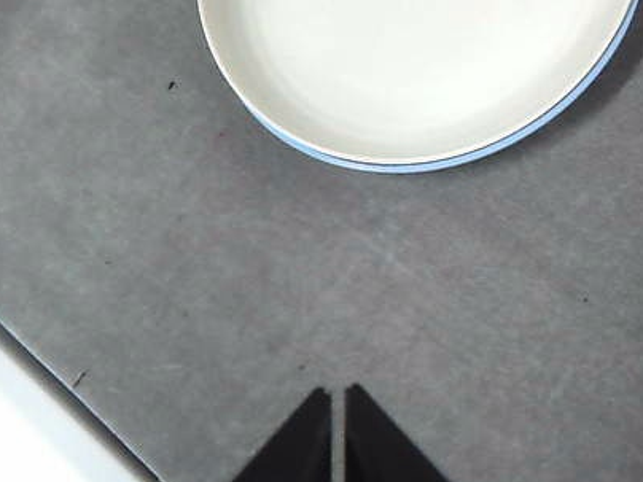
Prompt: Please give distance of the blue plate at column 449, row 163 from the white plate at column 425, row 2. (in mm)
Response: ~89 mm

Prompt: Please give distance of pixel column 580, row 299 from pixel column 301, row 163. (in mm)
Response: ~145 mm

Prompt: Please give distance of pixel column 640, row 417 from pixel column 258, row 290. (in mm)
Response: ~174 mm

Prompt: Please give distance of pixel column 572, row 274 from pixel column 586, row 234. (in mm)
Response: ~18 mm

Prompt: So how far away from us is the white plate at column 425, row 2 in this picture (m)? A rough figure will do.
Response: ~0.35 m

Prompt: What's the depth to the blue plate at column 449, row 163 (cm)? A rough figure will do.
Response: ~31 cm

